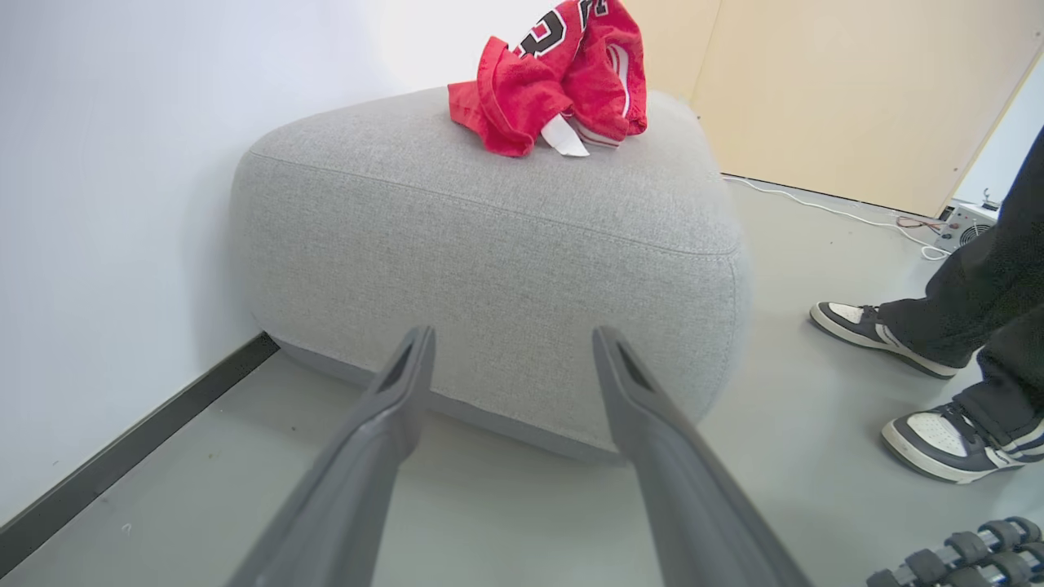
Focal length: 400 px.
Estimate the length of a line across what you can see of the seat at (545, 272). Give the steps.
Real size ≈ 52.2 cm
Edges: (231, 268), (748, 276)
Size in pixels = sqrt((748 - 231)^2 + (276 - 268)^2) = 517 px
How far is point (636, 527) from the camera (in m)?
0.446
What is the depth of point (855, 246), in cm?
123.4
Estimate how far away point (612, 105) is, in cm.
37.9
